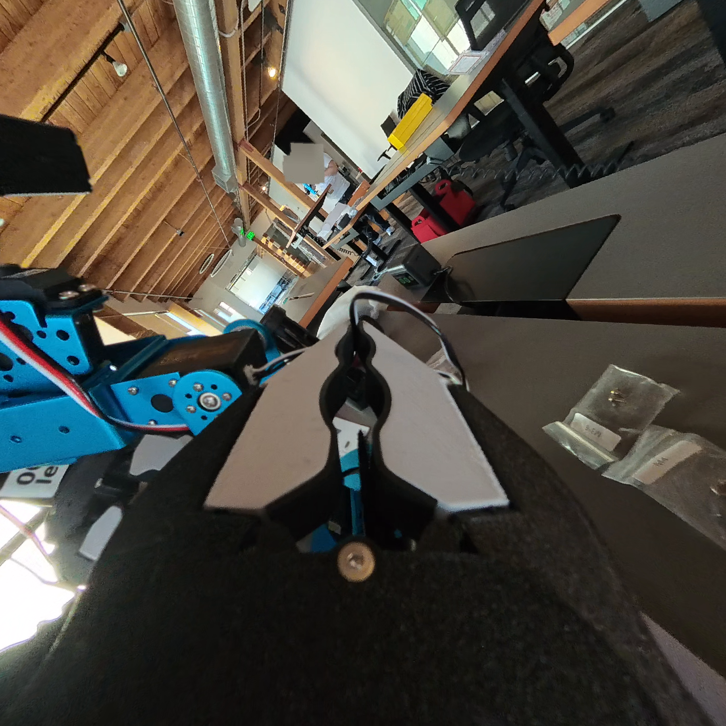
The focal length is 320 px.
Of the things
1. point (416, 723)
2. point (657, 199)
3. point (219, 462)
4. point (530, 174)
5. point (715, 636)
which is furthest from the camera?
point (530, 174)

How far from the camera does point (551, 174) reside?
1898 millimetres

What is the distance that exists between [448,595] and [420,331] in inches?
16.57

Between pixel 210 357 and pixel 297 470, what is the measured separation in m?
0.072

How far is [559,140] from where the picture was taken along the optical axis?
1366mm

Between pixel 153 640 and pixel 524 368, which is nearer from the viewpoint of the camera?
pixel 153 640

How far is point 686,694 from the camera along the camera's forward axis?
0.142 feet

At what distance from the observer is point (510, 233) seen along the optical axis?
16.19 inches

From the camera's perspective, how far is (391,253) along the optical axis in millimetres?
3867

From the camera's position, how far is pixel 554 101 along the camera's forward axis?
2531 millimetres

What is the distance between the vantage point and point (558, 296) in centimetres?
28.2

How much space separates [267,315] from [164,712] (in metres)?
0.380

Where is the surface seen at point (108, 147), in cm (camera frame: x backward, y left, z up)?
(-355.2, 291.6, 246.5)

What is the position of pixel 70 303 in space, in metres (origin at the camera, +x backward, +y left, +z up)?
(-0.115, 0.107, 0.022)

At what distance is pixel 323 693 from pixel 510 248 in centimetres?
43.5

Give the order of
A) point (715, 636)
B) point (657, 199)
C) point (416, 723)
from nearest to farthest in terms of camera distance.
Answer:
point (416, 723) < point (715, 636) < point (657, 199)

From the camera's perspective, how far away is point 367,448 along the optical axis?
0.225 m

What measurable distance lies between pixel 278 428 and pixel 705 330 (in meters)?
0.236

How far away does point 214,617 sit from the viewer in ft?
0.151

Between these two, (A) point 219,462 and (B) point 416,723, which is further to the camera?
(A) point 219,462

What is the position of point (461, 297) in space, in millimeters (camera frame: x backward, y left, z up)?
(-412, -126, 86)

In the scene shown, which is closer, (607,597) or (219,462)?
(607,597)

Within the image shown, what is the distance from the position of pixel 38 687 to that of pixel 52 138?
0.614ft
